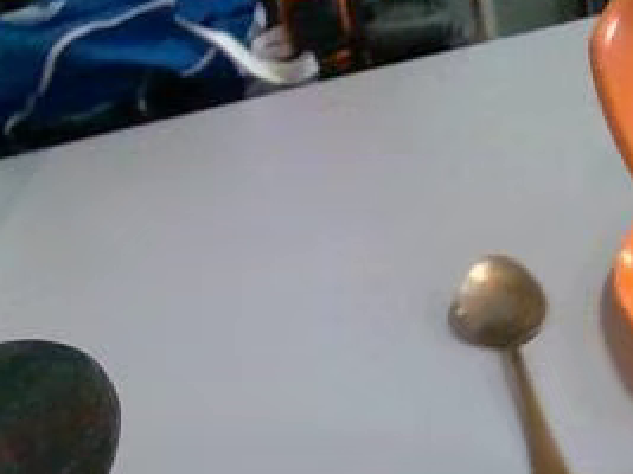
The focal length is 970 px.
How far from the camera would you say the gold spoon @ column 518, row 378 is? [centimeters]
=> ~39.5 cm
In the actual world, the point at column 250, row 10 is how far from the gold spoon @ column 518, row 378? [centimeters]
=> ~80.1 cm
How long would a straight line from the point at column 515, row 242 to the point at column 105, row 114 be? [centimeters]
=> ~60.8 cm
